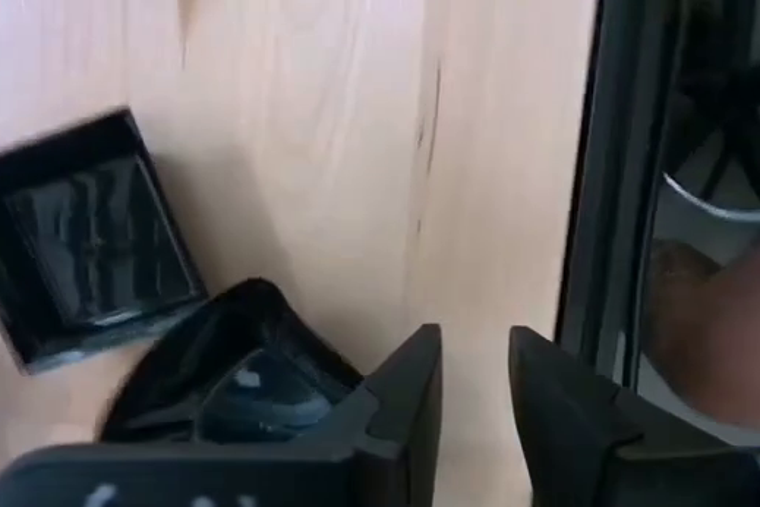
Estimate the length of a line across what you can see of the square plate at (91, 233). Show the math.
True size ≈ 6.3 cm
Edges: (30, 144), (115, 345)
Size in the image = √((115 − 30)² + (345 − 144)²) = 218 px
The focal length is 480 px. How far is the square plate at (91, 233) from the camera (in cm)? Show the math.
Depth = focal length × true size / size in the image = 480 × 6.3 / 218 = 13.9 cm
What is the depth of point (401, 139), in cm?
15.2
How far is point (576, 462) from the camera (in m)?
0.07
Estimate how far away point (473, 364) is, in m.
0.17
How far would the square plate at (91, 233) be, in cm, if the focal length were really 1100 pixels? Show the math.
Depth = focal length × true size / size in the image = 1100 × 6.3 / 218 = 31.8 cm
